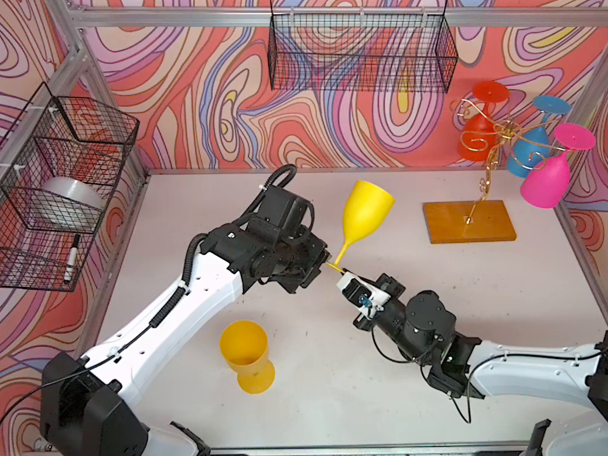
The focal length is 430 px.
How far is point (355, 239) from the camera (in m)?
0.797
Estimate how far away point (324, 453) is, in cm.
77.7
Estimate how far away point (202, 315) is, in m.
0.497
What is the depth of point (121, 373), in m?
0.419
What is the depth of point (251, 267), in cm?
54.1
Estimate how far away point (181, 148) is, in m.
1.216
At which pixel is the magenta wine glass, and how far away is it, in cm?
(537, 189), 93.5 cm
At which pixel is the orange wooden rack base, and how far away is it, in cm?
(472, 220), 110.6 cm
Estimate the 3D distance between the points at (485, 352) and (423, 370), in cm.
9.6
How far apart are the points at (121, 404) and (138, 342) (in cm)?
6.3
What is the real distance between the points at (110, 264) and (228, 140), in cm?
44.4
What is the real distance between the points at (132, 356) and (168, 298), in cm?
7.1
